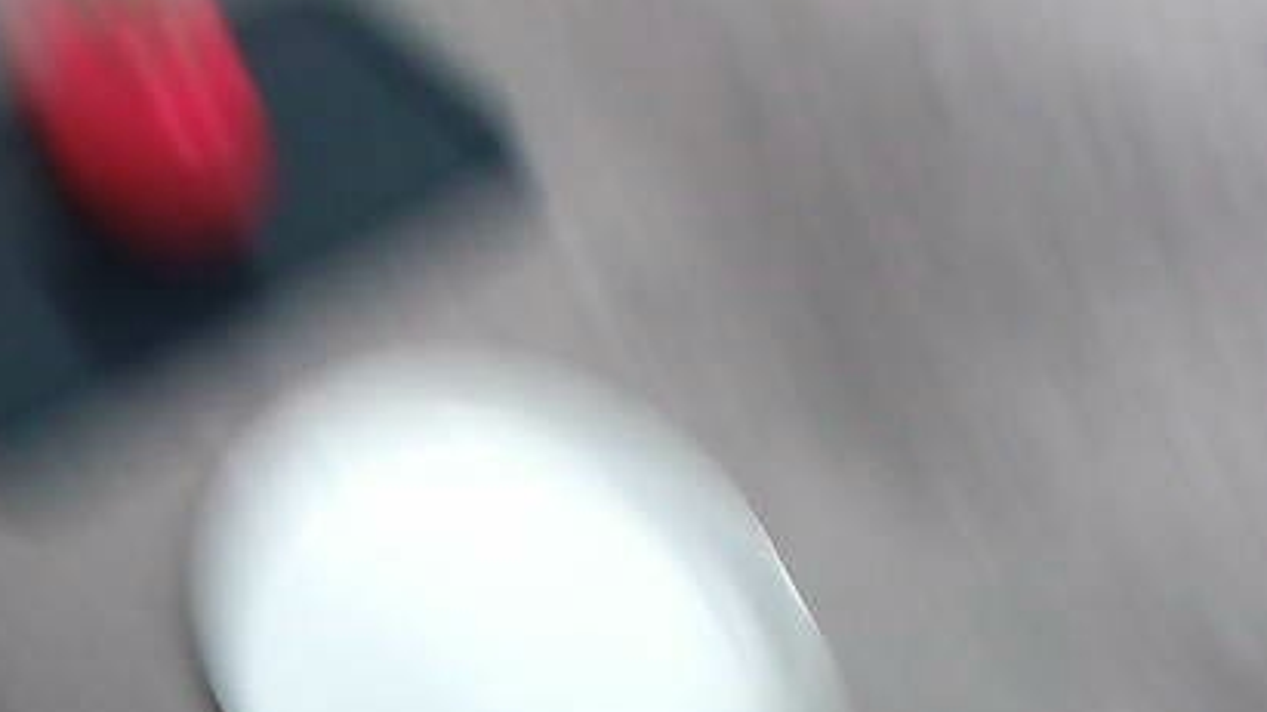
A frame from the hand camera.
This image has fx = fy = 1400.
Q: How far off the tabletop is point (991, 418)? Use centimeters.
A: 0.0 cm
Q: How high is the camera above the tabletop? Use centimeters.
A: 37.0 cm
